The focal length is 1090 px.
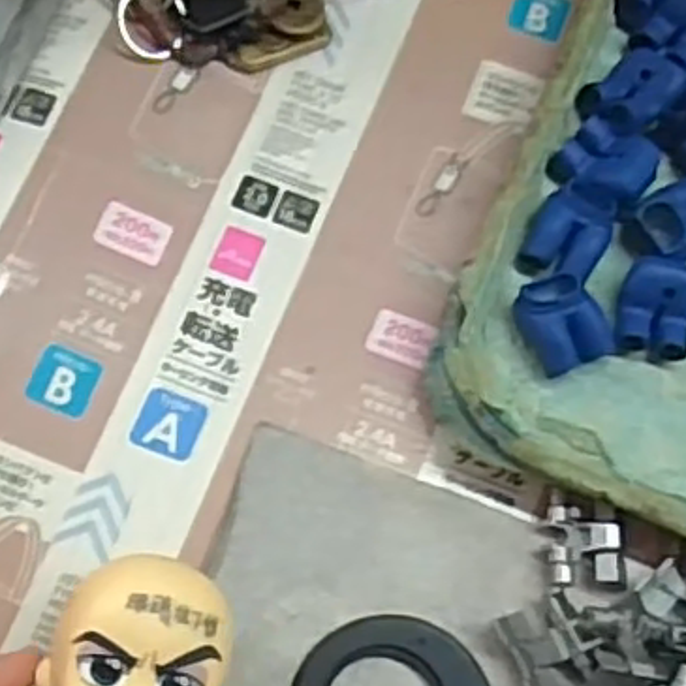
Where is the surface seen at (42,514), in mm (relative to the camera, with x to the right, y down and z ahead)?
(-92, 52, 325)

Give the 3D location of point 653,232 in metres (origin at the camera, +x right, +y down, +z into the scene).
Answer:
(0.097, -0.034, 0.360)

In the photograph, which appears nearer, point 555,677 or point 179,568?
point 179,568

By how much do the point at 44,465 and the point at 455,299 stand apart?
0.137 metres

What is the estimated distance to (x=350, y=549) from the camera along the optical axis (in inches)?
12.93

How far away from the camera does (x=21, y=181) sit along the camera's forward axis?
0.364 m

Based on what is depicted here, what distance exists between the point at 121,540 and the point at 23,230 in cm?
10.9

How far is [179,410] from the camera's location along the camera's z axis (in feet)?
1.123

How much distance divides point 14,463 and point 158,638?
9.1 cm

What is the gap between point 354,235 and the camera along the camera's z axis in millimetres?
371

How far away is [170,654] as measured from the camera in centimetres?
26.9

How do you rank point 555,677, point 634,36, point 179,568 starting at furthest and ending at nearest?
point 634,36
point 555,677
point 179,568

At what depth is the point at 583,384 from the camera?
1.157 ft

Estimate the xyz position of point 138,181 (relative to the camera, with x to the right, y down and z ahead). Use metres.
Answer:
(-0.069, -0.053, 0.369)

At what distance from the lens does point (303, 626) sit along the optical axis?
1.045ft

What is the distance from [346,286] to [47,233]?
100 mm

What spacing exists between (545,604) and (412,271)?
11.6 centimetres

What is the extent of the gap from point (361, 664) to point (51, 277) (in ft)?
0.516

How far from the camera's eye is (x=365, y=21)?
0.403 m

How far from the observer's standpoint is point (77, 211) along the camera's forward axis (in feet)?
1.186

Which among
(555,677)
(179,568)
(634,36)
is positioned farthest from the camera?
(634,36)
